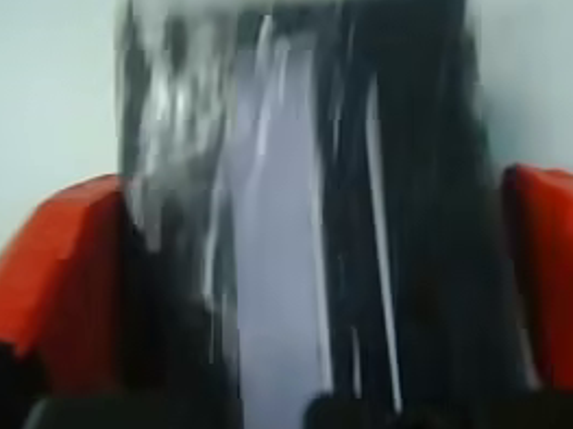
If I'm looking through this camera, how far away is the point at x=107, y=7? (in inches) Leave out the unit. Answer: 5.3
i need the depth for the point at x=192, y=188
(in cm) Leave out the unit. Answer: 10.2
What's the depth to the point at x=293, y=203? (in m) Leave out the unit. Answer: 0.098
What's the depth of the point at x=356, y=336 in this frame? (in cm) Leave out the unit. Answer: 9.2
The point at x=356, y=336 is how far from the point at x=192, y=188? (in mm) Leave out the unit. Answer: 34
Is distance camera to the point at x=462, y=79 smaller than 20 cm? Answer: yes
